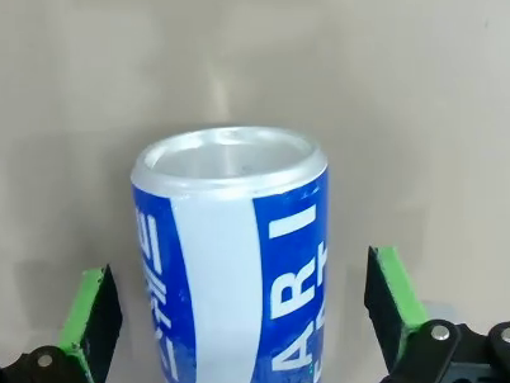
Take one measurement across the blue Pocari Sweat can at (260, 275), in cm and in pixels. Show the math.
Real size ≈ 4.6 cm
Edges: (145, 275), (324, 275)
Size in the image = 324 − 145 = 179 px
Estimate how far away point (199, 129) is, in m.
0.143
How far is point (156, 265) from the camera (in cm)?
11.0
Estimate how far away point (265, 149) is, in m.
0.131
